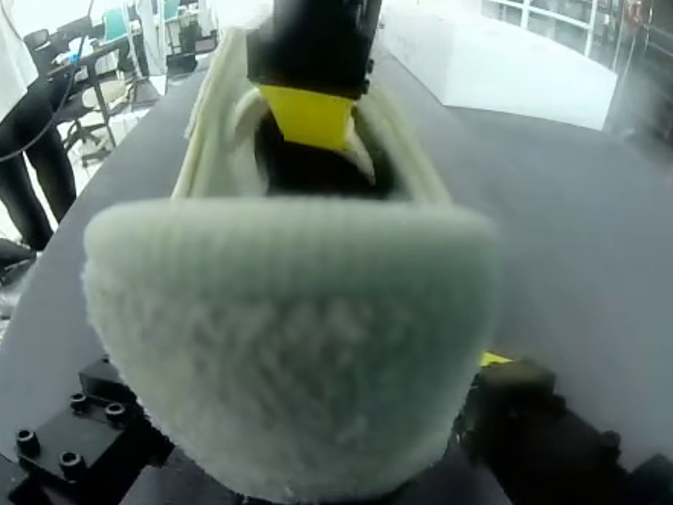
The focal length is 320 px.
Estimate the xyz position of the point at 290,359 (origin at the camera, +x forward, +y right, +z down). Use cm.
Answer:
(4.3, -0.6, 1.5)

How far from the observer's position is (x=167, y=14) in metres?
2.338

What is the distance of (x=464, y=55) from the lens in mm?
286

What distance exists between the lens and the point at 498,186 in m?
0.222

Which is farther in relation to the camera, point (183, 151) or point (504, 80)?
point (504, 80)

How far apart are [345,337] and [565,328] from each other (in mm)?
156

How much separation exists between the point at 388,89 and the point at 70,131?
8.593 feet

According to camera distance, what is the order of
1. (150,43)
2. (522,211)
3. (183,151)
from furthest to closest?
(150,43) → (183,151) → (522,211)

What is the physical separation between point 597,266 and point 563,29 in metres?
4.021

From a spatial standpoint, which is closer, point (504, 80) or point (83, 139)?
point (504, 80)

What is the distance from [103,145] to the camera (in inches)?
69.46

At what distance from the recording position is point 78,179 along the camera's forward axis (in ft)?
5.192

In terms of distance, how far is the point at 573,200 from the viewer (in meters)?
0.215

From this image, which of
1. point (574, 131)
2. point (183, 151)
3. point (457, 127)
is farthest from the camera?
point (574, 131)

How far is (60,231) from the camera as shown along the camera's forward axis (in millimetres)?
182

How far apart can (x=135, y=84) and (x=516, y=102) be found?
212.2 cm

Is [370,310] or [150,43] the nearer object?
[370,310]

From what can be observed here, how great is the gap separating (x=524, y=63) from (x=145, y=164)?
423 mm

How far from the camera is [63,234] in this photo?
0.180 m

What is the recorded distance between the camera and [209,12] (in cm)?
256.6

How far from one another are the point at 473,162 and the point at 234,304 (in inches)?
10.04

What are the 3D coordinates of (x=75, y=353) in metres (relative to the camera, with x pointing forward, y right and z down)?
(0.120, -0.133, 0.056)

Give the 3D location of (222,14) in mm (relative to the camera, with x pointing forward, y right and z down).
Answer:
(2914, -1363, -2842)
